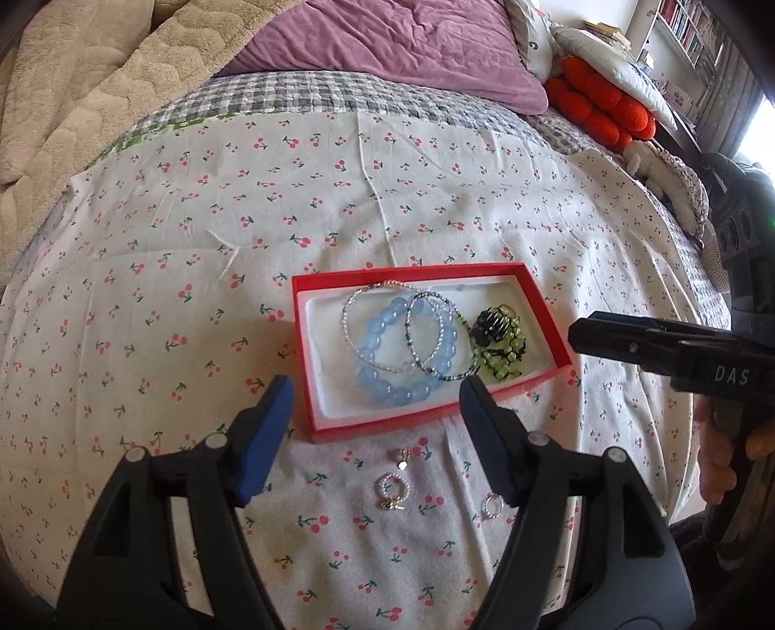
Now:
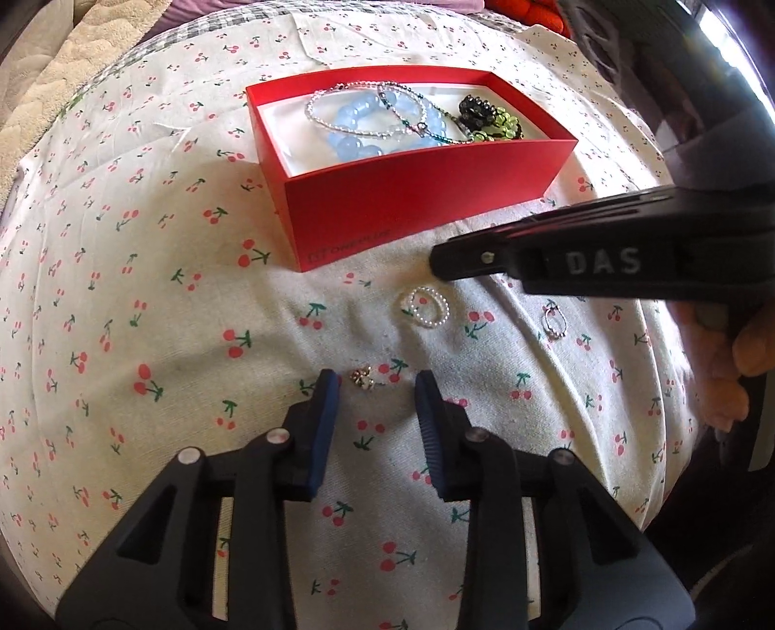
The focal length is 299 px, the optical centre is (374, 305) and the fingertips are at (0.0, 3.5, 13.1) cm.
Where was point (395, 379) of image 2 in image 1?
[362, 528]
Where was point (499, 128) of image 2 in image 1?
[505, 345]
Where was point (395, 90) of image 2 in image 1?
[424, 299]
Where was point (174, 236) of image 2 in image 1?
[219, 391]
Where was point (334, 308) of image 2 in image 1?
[332, 479]
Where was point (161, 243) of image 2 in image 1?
[207, 390]
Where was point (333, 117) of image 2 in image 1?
[362, 331]
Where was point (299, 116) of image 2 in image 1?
[335, 312]
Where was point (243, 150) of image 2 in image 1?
[284, 305]
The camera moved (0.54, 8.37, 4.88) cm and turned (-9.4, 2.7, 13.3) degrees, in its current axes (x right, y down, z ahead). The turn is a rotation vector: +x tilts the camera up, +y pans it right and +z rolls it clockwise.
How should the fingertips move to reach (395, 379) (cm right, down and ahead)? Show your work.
Match in image 1: (362, 528)
Lens distortion: too large to triangulate
Depth by eye ≈ 12.1 cm
Right of the camera = (x − centre x) × depth / focal length = (395 − 374) × 12.1 / 299 = 0.8 cm
Down from the camera = (y − centre y) × depth / focal length = (379 − 305) × 12.1 / 299 = 3.0 cm
From the fingertips = (right, down, depth) − fingertips = (0.8, 3.0, 12.1) − (0.0, 3.5, 13.1) = (0.8, -0.5, -1.0) cm
Is that point where the fingertips would close? yes
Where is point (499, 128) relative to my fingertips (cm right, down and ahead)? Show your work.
Match in image 1: (505, 345)
Lens distortion: too large to triangulate
Depth by eye ≈ 14.6 cm
Right of the camera ≈ 7.5 cm
Down from the camera ≈ -10.7 cm
From the fingertips = (right, down, depth) − fingertips = (7.5, -10.7, 14.6) − (0.0, 3.5, 13.1) = (7.5, -14.2, 1.5) cm
Is that point where the fingertips would close? no
